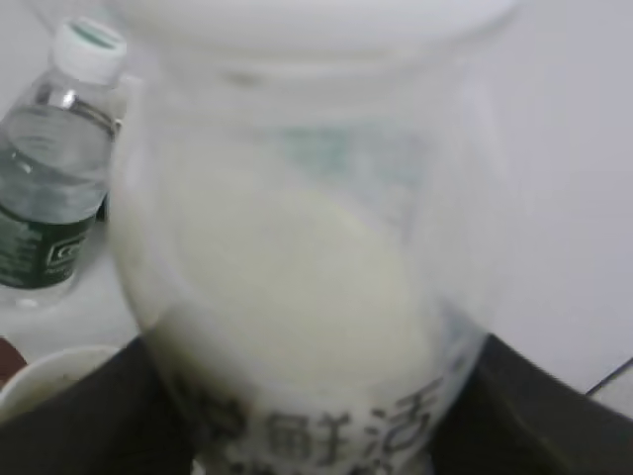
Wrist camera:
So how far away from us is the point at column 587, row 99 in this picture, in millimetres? 294 millimetres
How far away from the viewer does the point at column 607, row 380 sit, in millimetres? 318 millimetres
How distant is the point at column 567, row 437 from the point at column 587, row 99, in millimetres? 285 millimetres
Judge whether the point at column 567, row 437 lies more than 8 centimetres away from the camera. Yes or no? no
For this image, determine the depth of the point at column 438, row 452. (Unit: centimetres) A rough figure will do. 10 centimetres
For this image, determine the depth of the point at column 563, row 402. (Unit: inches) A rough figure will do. 3 inches
